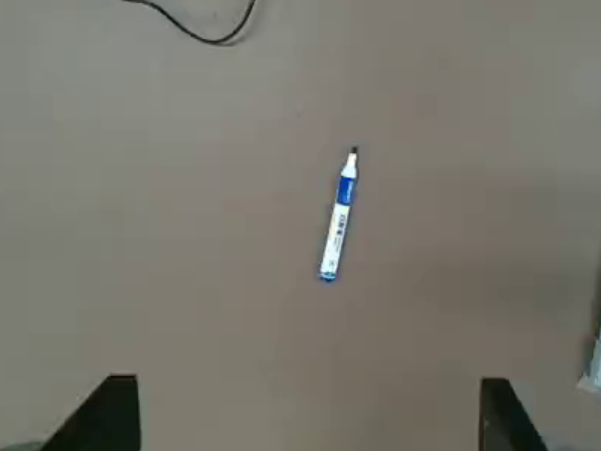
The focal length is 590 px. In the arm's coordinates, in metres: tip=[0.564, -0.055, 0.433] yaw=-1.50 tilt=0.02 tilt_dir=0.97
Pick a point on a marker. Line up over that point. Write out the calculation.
Marker: at (349, 173)
Going straight down, the gripper lands at: (349, 200)
Error right in the image ≈ 0.000 m
Error up in the image ≈ 0.026 m
Image right, in the arm's axes = (cos(yaw), sin(yaw)) = (cos(-1.50), sin(-1.50)) = (0.071, -0.997)
Image up, in the arm's axes = (-sin(yaw), cos(yaw)) = (0.997, 0.071)
Move = error right × image right + error up × image up = 0.000 × (0.071, -0.997) + 0.026 × (0.997, 0.071) = (0.026, 0.002) m
New position = tip + move = (0.564, -0.055) + (0.026, 0.002) = (0.590, -0.053) m
Length of the move = √(0.026² + 0.002²) = 0.026 m
Lined up to begin with (within 0.02 m)? 0.026 ≥ 0.02, so no
